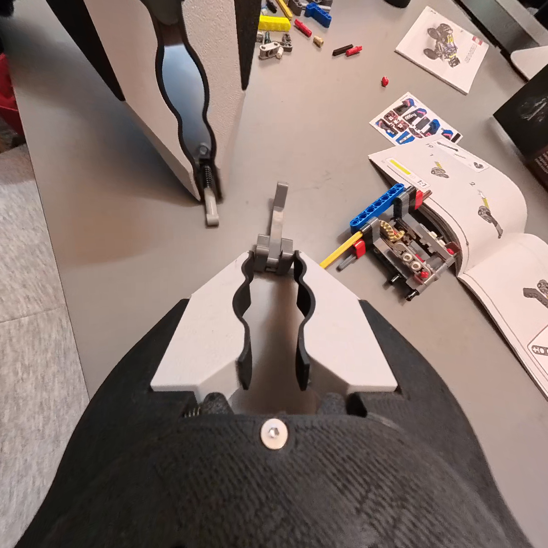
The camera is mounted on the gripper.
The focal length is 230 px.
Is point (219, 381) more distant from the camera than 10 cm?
Nope.
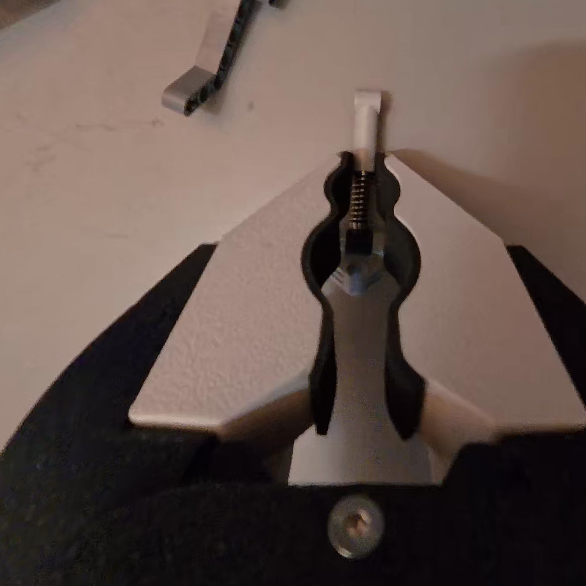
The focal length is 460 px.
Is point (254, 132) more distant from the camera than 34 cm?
Nope.
